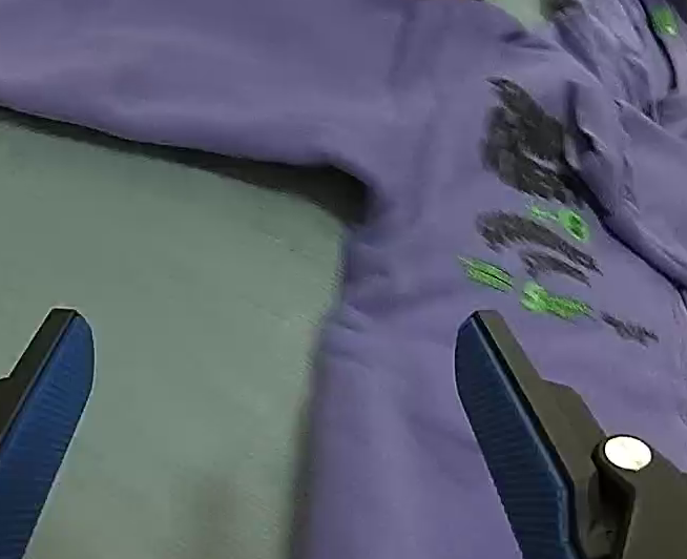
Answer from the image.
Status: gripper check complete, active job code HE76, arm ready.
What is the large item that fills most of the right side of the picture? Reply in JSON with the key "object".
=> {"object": "purple garment"}
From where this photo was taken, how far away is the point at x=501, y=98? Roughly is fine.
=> 37 centimetres
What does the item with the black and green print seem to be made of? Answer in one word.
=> Fabric
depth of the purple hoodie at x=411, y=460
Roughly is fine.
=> 25 centimetres
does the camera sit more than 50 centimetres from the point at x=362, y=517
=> no
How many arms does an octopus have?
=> Eight arms
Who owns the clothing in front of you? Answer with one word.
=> Unknown
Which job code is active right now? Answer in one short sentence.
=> The active job code is HE76.
